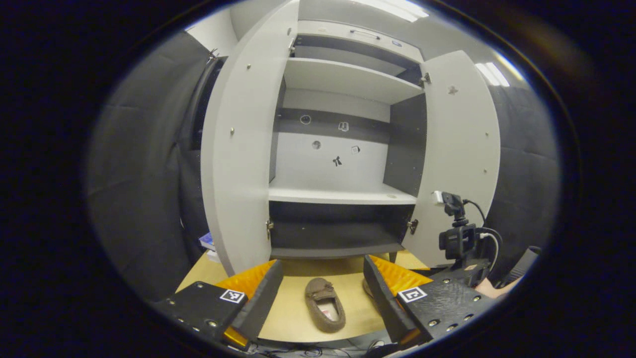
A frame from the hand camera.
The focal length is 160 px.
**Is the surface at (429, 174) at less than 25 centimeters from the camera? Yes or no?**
no

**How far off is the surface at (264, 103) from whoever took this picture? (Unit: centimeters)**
about 23.7 centimeters

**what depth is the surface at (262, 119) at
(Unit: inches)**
about 9.9 inches

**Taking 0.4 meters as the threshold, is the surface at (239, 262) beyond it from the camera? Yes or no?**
no

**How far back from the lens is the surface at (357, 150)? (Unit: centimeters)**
about 63.7 centimeters

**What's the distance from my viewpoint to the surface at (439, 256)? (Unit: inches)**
about 11.7 inches

